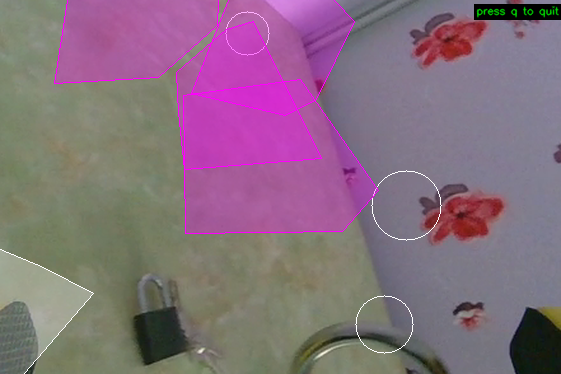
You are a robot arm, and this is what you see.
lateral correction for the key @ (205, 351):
Left by 4.7 cm.
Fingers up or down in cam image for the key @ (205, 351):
Down.
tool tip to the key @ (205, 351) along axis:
15.5 cm.
